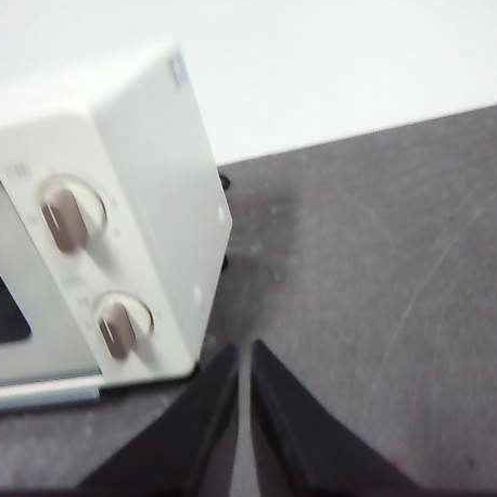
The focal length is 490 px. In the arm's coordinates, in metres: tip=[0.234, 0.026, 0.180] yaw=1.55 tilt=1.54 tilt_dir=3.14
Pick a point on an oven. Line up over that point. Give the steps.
Oven: pixel (69, 262)
Where the gripper would land: below the picture
Error right in the picture: about -0.109 m
Error up in the picture: about 0.152 m
Picture right, in the arm's axes = (cos(yaw), sin(yaw)) = (cos(1.55), sin(1.55)) = (0.021, 1.000)
Picture up, in the arm's axes = (-sin(yaw), cos(yaw)) = (-1.000, 0.021)
Move = error right * picture right + error up * picture up = -0.109 * (0.021, 1.000) + 0.152 * (-1.000, 0.021) = (-0.154, -0.106) m
Goal = tip + move = (0.234, 0.026) + (-0.154, -0.106) = (0.080, -0.080) m
Length of the move = sqrt((-0.154)^2 + (-0.106)^2) = 0.187 m
Lined up to begin with (within 0.02 m)? 0.187 >= 0.02, so no
